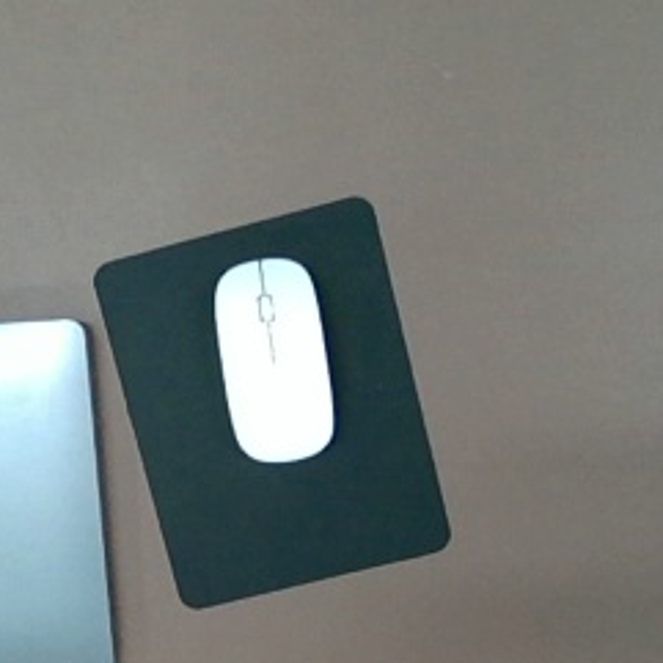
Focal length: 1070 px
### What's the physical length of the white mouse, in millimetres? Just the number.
113

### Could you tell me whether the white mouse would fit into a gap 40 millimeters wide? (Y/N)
N

